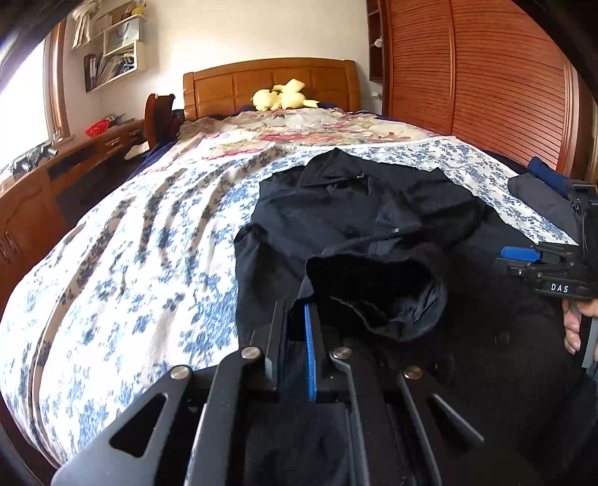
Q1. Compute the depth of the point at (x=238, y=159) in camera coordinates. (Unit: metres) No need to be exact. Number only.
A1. 0.64

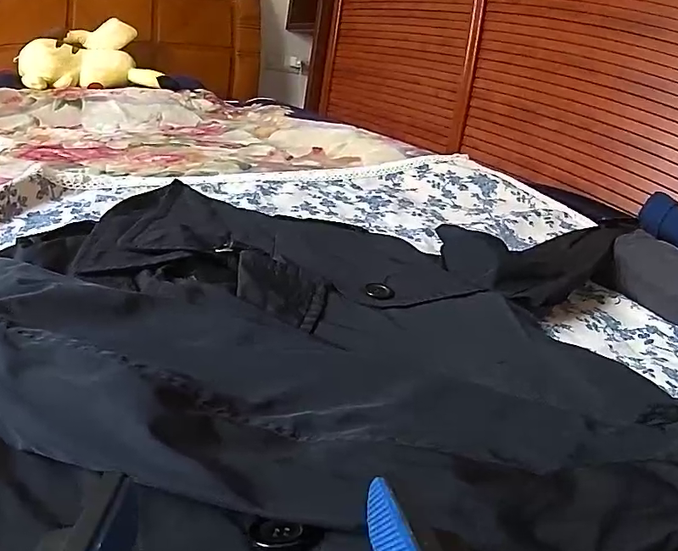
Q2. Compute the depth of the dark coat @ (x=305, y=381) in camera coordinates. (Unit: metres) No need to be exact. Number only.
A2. 0.29

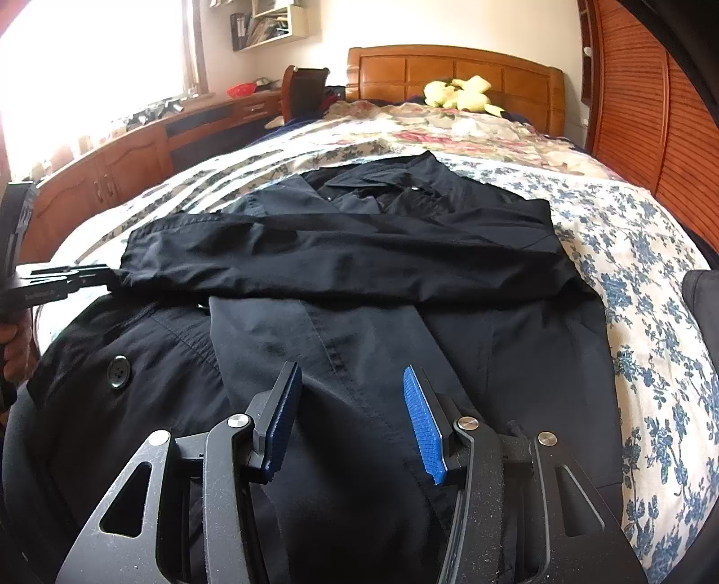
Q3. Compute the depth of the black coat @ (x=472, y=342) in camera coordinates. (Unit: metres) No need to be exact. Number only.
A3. 0.17

